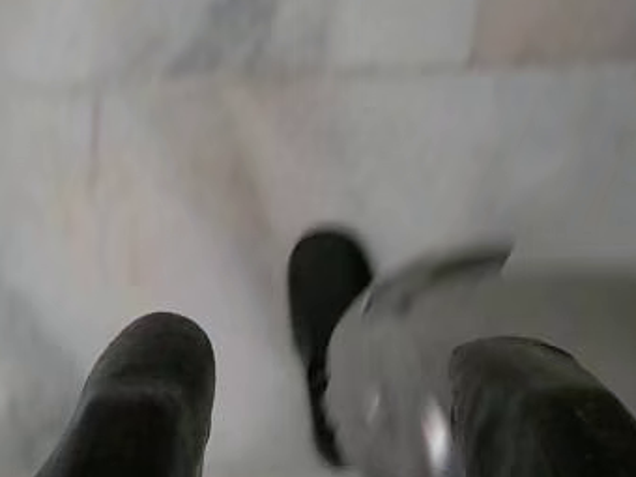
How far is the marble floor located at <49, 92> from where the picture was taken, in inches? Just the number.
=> 24.1
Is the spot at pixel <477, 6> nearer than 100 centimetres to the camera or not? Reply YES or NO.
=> YES
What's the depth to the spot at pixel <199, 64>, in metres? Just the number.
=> 0.615
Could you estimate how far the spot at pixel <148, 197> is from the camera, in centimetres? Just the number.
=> 61.1
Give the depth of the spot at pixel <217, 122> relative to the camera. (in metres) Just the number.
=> 0.614
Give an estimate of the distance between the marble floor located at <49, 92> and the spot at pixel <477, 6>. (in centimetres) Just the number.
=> 34.7
